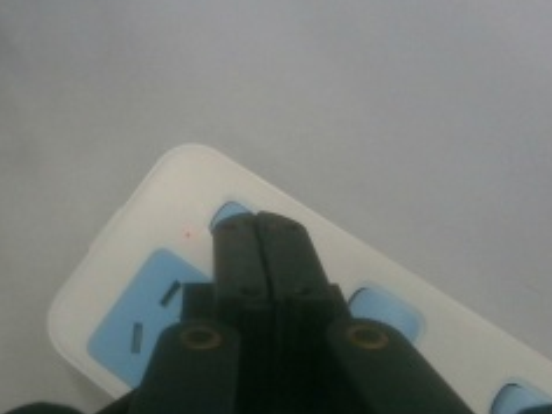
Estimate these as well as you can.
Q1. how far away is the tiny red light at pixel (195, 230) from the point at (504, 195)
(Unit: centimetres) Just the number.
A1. 10.5

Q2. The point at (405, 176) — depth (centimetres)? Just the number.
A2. 17.8

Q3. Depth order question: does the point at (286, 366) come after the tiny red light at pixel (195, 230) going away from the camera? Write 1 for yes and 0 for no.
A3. 0

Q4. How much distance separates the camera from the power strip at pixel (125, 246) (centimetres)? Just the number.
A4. 13.6

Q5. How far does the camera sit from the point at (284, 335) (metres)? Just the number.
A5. 0.080

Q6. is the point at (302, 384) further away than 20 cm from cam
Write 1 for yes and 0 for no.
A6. 0

